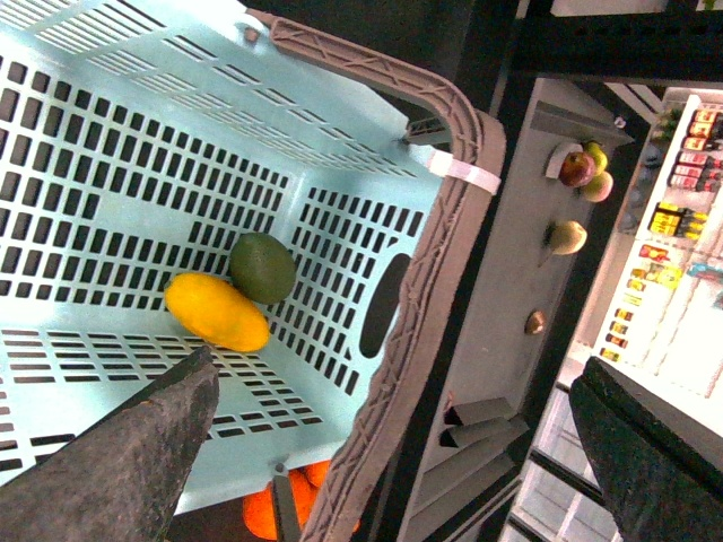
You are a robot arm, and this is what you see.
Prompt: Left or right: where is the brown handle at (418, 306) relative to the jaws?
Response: right

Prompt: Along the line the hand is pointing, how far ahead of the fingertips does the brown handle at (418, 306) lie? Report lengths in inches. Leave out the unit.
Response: 3.9

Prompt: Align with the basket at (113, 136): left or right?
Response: left

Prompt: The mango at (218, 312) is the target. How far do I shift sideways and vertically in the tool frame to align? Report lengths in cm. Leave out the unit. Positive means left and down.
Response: 14.2, 17.3

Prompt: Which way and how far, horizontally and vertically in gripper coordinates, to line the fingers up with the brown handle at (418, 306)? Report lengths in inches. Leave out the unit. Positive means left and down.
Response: -0.7, 2.0

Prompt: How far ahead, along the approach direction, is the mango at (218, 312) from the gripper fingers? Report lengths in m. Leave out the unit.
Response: 0.269

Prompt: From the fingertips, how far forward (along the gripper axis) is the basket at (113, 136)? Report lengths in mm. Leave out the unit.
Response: 290

